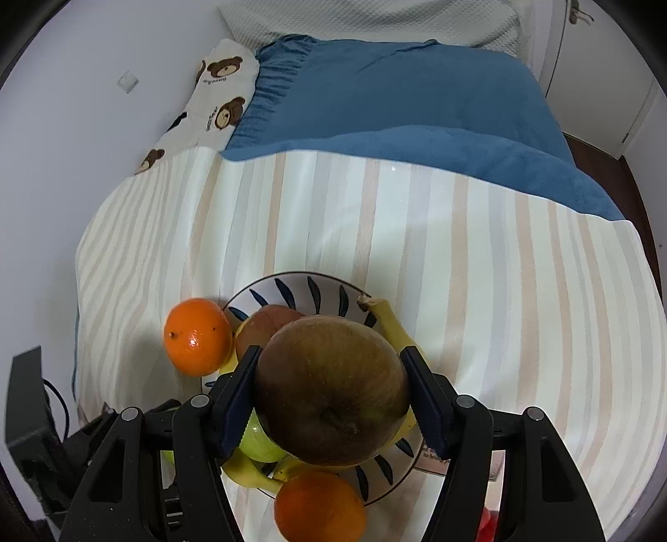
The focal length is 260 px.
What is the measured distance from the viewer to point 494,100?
0.547 meters

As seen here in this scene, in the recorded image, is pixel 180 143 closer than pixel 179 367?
No

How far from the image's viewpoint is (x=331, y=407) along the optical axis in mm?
78

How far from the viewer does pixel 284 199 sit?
20.4 centimetres

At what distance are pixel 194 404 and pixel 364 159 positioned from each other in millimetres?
205

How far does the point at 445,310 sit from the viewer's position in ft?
0.554

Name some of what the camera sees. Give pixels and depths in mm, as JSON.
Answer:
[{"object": "brown-red apple", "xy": [332, 388], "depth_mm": 79}, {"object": "bear-print pillow", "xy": [217, 84], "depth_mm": 746}, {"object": "blue blanket", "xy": [396, 109], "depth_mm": 630}]

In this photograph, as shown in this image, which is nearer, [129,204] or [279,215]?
[279,215]

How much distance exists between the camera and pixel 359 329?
0.305 feet

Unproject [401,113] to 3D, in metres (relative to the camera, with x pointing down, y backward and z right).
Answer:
(-0.503, -0.621, 0.208)

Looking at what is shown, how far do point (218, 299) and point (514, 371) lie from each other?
248 millimetres

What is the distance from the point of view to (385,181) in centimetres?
19.6

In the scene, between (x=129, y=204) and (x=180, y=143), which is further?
(x=180, y=143)

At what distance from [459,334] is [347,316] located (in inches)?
3.17

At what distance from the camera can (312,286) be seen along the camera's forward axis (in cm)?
18.8

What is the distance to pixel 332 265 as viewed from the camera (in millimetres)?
205

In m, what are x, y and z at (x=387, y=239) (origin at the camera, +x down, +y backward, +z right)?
(-0.035, -0.200, 0.045)

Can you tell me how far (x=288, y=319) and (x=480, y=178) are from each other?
0.647 feet
